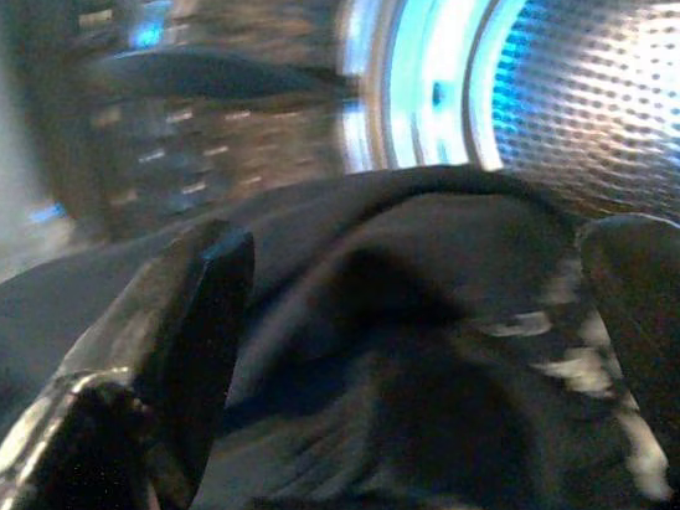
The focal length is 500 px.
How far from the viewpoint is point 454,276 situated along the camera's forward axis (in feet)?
0.417

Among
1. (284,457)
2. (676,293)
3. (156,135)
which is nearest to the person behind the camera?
(676,293)

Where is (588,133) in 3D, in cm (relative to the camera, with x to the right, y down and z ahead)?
(22.6, -11.1, 45.1)

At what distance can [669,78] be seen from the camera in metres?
0.405

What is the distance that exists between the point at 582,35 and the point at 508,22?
0.069 metres

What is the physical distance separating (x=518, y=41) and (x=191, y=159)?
32.1 cm

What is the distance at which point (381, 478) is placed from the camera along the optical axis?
0.097 m

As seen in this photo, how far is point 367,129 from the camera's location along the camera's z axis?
521mm

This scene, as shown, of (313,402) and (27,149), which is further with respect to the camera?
(27,149)

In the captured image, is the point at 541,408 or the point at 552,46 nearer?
the point at 541,408

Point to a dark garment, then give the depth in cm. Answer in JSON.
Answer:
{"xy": [417, 282], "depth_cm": 12.5}

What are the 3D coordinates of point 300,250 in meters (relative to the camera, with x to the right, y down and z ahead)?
(-0.009, -0.001, 0.118)

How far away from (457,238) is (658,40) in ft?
1.303

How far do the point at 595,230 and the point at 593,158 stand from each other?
41.9cm

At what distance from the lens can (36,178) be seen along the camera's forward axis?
268 millimetres

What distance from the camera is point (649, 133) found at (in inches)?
16.57

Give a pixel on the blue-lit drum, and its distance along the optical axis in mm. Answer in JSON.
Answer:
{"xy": [616, 98], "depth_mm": 433}

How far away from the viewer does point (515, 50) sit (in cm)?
47.1

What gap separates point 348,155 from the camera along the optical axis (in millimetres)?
522
